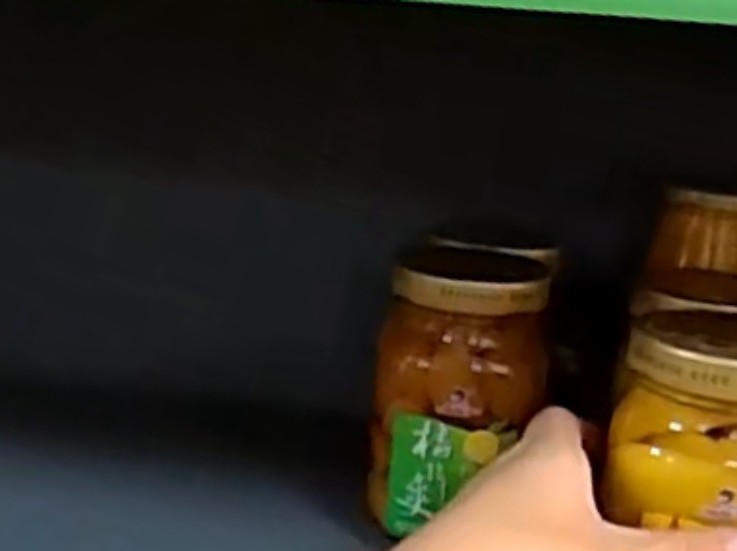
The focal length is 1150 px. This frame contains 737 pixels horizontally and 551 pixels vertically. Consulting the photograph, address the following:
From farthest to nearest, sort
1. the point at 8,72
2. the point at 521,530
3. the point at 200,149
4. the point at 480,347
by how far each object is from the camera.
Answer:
the point at 200,149
the point at 8,72
the point at 480,347
the point at 521,530

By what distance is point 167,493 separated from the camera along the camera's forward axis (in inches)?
36.64

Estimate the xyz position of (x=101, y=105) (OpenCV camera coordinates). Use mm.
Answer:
(-196, -125, 849)

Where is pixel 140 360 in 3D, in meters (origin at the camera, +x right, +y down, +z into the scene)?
(-0.180, 0.067, 0.906)

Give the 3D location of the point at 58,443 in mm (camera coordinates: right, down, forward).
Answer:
(-237, 129, 880)

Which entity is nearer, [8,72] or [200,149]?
[8,72]

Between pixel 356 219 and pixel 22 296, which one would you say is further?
pixel 356 219

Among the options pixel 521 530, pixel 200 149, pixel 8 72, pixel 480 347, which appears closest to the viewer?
pixel 521 530

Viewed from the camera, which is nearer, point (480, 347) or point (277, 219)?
point (480, 347)

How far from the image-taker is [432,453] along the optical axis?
50.0cm

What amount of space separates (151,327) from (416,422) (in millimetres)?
453

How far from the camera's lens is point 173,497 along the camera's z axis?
930 mm

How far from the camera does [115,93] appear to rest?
85.4 centimetres

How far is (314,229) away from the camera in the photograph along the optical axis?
95.3cm

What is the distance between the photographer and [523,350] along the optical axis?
0.51m

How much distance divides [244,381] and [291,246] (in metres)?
0.12

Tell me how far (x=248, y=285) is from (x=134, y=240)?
0.332ft

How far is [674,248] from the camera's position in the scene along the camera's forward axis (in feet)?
1.91

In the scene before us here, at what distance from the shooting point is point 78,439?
88.9 cm

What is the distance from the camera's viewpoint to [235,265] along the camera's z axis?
933 mm

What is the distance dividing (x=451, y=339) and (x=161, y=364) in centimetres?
45.5

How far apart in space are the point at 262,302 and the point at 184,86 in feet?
0.61

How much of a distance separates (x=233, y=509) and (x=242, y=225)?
234 millimetres
